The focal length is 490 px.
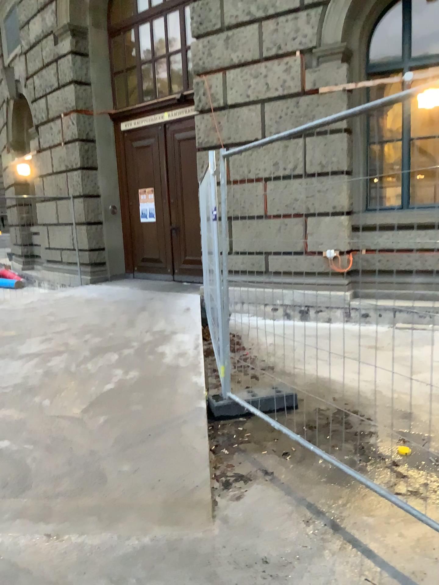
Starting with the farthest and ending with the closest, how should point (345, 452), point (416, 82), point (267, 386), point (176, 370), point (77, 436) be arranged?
point (176, 370), point (267, 386), point (77, 436), point (345, 452), point (416, 82)

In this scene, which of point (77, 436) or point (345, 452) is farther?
point (77, 436)

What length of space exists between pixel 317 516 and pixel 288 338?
3.28 ft

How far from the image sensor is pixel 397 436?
319 cm

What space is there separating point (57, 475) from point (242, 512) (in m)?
1.09

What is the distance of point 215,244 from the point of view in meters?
3.61

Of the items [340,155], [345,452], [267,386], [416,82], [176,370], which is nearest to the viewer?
[416,82]

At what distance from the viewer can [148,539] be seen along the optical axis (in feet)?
7.32

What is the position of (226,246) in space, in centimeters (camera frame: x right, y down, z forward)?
(6, -29, 354)

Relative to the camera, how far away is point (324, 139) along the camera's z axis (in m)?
2.46

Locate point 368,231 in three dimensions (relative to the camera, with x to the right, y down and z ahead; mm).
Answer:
(703, -260, 2281)

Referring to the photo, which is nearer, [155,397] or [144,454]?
[144,454]

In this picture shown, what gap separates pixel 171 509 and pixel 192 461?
0.46 m

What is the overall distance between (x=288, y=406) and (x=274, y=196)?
138 cm

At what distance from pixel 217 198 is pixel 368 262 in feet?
4.99

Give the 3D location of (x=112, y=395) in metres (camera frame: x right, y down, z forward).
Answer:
(-0.85, 0.87, 3.87)

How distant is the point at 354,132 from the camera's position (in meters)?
2.29

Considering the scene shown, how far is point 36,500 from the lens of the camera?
254cm

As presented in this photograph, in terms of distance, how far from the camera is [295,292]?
2.86 metres

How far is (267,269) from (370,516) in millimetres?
1483

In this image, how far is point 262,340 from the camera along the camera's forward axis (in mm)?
3209

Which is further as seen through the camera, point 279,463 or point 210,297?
point 210,297

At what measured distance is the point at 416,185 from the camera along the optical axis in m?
2.02
